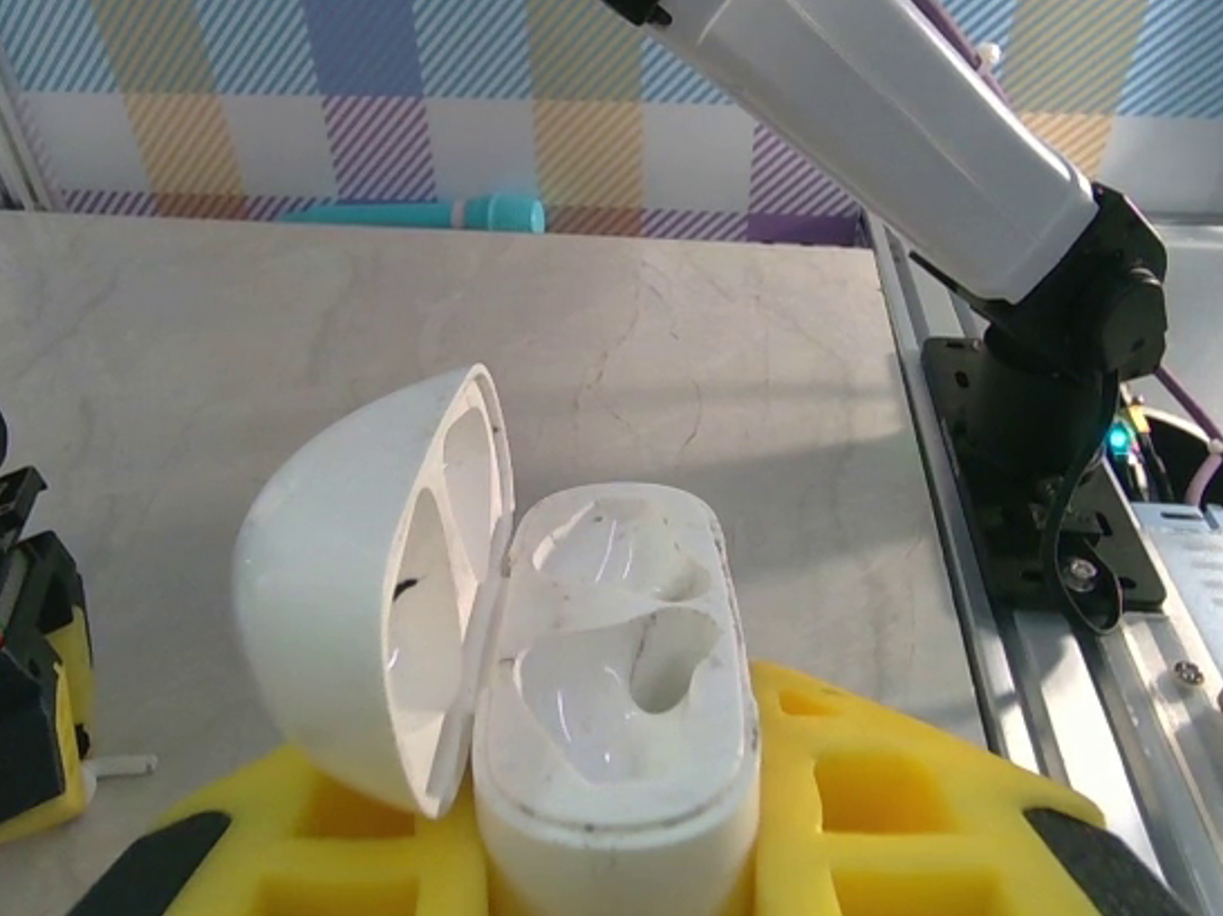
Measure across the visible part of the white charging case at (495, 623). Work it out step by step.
Physical span ≈ 4.1 cm
Edges: (279, 470), (756, 808)
Span in the image = √((756 − 279)² + (808 − 470)²) = 585 px
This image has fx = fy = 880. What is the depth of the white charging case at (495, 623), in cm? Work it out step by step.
Distance = focal length × physical span / span in the image = 880 × 4.1 / 585 = 6.2 cm
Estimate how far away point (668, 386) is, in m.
0.50
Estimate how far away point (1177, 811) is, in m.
0.29
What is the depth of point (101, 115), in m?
0.74
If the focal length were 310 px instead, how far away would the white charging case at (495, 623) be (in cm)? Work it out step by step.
Distance = focal length × physical span / span in the image = 310 × 4.1 / 585 = 2.2 cm
